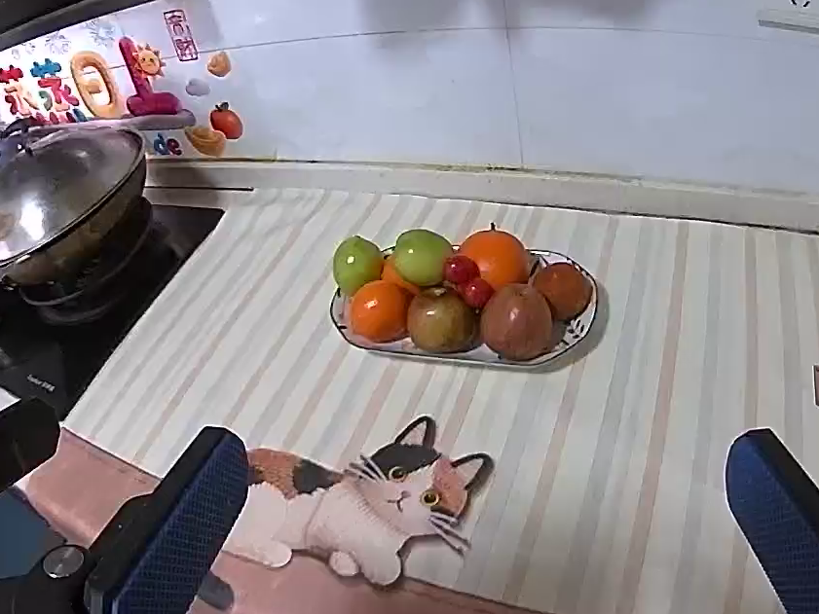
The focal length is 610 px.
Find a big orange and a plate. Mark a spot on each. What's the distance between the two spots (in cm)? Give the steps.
Big orange: at (378, 311), depth ~ 56.7 cm
Plate: at (577, 330), depth ~ 56.7 cm
Difference across the image ~ 19.0 cm
Depth difference = 56.7 - 56.7 = 0.0 cm
Total distance = sqrt(difference across the image**2 + depth difference**2) = sqrt(19.0**2 + 0.0**2) = 19.0 cm
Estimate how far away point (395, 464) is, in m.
0.502
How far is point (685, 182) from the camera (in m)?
0.680
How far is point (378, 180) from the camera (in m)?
0.801
